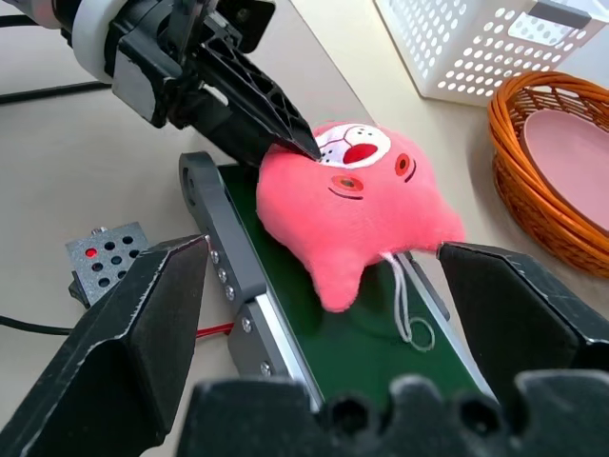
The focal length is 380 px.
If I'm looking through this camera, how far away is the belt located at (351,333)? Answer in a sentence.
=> I'd estimate 18.2 centimetres.
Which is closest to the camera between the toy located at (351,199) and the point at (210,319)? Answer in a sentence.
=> The toy located at (351,199) is closer to the camera.
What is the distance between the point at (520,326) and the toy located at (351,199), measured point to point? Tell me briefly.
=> 11.2 centimetres or so.
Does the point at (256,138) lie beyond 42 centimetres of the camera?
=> No.
